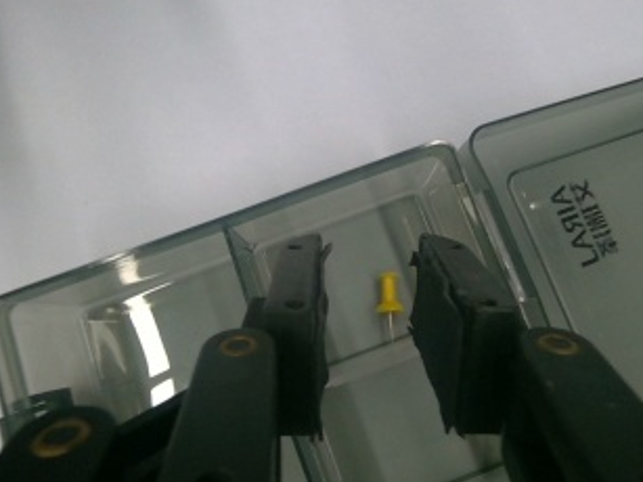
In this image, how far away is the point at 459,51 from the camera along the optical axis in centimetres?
17.1

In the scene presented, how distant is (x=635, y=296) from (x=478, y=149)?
0.073 m

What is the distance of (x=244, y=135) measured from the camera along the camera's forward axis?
16.8 cm

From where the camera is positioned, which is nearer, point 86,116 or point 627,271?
point 627,271

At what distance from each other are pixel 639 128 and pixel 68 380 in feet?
0.694

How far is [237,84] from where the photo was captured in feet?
0.562

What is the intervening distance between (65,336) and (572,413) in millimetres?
158

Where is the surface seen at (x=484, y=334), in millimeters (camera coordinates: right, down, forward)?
(26, 15, 73)

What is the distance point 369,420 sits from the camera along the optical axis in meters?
0.149

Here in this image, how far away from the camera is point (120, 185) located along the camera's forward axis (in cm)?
16.6

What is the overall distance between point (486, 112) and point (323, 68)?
0.063m

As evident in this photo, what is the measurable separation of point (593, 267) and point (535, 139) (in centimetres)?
4.4

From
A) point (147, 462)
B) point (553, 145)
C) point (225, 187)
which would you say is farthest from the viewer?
point (225, 187)

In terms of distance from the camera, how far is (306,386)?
0.075 meters

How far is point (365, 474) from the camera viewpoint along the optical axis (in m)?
0.147

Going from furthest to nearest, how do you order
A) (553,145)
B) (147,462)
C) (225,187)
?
(225,187), (553,145), (147,462)

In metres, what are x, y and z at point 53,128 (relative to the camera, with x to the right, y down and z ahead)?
(-0.099, -0.042, 0.170)

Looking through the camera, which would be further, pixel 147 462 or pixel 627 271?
pixel 627 271

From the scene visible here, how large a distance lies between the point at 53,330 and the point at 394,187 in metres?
0.129

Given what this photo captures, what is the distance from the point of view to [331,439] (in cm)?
14.9

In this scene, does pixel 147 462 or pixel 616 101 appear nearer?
pixel 147 462

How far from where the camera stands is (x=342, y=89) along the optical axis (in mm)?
170

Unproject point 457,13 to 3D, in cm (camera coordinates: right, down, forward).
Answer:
(5.2, -8.8, 17.4)
